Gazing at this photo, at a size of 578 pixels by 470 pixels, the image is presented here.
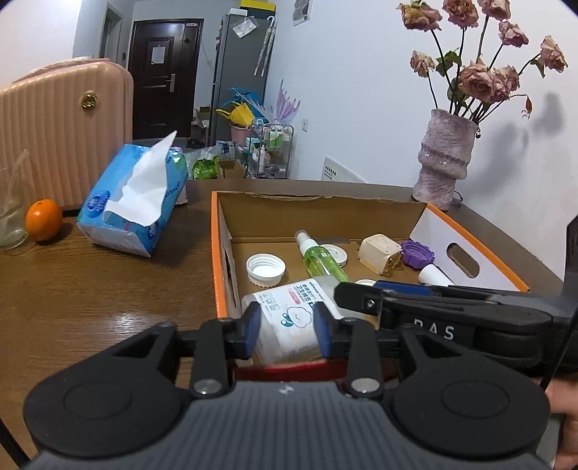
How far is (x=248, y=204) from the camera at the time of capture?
1.049 ft

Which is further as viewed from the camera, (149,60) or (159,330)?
(149,60)

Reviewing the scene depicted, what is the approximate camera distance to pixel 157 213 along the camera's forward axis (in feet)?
0.84

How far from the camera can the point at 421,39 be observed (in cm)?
74.8

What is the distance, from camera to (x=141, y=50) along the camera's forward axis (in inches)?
119.90

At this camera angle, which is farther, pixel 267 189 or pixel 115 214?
pixel 267 189

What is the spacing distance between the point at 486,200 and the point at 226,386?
850 mm

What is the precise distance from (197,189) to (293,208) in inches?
9.20

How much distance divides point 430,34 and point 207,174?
209.7 centimetres

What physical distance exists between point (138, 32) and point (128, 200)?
4723mm

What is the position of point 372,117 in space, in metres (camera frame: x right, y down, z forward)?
(0.399, -0.585, 1.140)

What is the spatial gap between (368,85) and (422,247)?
3.610ft

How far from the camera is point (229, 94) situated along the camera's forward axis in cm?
247.8

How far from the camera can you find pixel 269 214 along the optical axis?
33.2cm

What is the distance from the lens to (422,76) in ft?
1.65

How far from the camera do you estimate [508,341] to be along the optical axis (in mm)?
76

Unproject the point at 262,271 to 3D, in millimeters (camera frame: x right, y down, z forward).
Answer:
(-27, 31, 278)

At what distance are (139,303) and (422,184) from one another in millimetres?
643

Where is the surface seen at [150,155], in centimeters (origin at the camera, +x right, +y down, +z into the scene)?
(-16.6, -10.3, 28.5)

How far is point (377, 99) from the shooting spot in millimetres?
1084

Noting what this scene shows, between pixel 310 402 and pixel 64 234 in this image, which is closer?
pixel 310 402

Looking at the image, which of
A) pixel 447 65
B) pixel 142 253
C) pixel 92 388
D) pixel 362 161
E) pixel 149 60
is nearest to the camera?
pixel 92 388

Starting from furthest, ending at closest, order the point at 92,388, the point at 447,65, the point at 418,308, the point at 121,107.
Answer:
the point at 447,65, the point at 121,107, the point at 418,308, the point at 92,388
